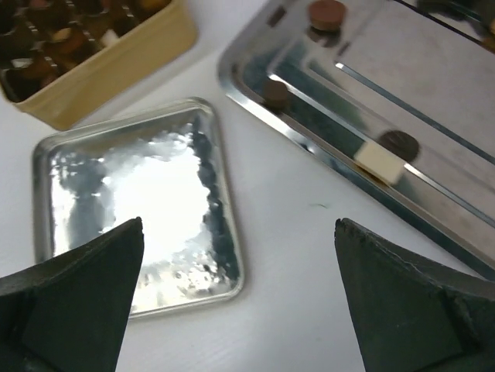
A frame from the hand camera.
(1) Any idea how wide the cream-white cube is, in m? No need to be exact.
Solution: 0.02 meters
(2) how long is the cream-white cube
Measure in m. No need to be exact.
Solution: 0.04 meters
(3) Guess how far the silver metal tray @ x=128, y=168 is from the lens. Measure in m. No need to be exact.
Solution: 0.31 meters
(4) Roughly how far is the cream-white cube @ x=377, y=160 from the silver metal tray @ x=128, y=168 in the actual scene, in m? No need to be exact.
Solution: 0.22 meters
